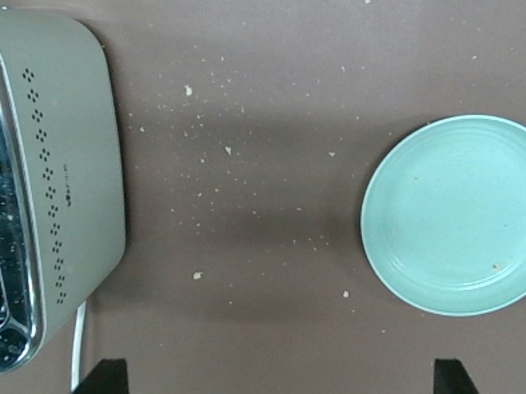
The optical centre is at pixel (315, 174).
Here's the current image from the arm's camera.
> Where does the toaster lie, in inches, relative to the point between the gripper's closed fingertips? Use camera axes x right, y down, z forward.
(-7.0, -2.0, 5.8)
